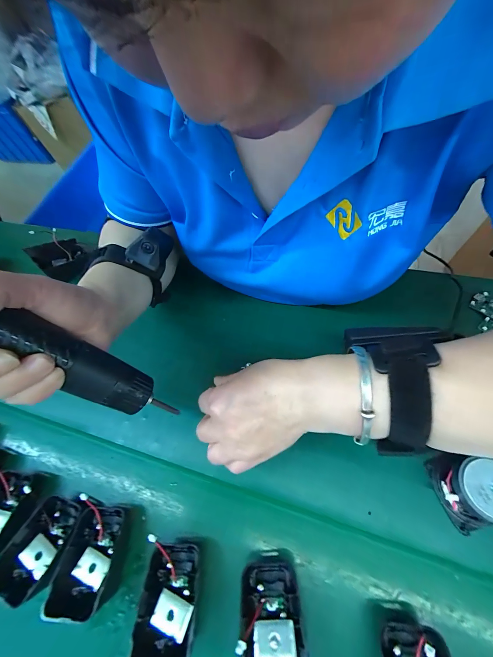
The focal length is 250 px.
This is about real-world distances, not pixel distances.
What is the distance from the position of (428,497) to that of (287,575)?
13.4 centimetres

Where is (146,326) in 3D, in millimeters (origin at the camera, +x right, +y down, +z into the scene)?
(-120, -2, 305)

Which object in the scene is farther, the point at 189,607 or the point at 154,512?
the point at 154,512

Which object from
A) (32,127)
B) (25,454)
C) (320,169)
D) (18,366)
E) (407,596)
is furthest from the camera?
(32,127)

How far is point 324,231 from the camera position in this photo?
22.6 centimetres

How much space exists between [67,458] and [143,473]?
0.294 feet

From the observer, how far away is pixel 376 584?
0.666ft

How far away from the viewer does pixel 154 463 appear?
0.263 metres

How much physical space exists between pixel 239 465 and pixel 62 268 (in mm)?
381

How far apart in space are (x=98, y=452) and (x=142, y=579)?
4.72 inches

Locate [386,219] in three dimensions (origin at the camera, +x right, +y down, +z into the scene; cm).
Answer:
(11.0, -8.6, 20.2)

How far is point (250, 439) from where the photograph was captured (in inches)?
7.44

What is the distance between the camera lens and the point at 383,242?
213mm

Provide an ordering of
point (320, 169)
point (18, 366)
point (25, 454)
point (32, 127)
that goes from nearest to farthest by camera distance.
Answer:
point (18, 366), point (320, 169), point (25, 454), point (32, 127)

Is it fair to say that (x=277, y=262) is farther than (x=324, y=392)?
Yes

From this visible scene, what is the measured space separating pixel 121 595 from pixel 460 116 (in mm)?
418

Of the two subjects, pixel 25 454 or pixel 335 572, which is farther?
pixel 25 454

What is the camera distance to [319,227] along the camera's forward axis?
226mm

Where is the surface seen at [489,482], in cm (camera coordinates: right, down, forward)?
(18.3, 11.6, 19.1)

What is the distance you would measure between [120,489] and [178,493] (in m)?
0.061

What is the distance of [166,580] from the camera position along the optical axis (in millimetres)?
208

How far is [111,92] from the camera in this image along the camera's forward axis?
0.180 meters

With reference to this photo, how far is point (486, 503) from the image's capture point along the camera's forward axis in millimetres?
186
